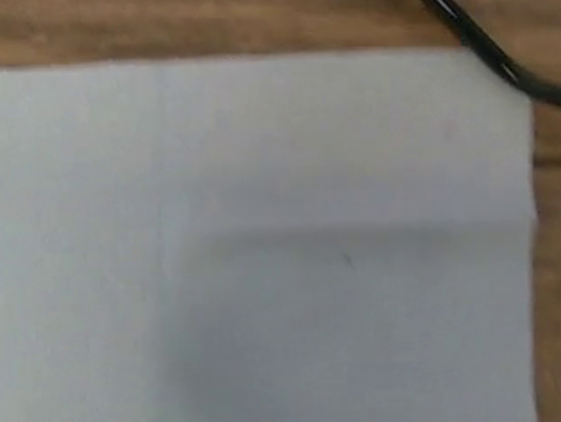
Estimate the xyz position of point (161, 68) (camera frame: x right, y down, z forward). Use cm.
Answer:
(-2.2, -2.6, 12.7)

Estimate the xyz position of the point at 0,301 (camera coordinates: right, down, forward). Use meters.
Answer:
(-0.053, 0.017, 0.126)

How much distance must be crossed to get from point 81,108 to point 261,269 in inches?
1.76

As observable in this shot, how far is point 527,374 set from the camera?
120mm

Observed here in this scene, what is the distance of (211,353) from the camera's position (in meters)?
0.123

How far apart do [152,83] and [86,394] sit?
2.30 inches

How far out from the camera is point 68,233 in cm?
12.6

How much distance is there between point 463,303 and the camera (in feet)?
0.398

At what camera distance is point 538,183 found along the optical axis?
0.122 metres

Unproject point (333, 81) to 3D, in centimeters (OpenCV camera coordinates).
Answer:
(0.9, -2.3, 12.5)

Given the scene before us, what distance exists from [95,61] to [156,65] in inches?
0.46

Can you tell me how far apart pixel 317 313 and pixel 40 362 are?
0.052 m

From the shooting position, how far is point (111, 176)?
126mm

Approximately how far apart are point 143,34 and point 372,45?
0.135 ft

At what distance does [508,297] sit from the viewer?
12.1 centimetres

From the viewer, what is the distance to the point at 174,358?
4.86 inches

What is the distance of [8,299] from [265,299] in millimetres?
48

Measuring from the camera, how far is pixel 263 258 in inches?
4.87
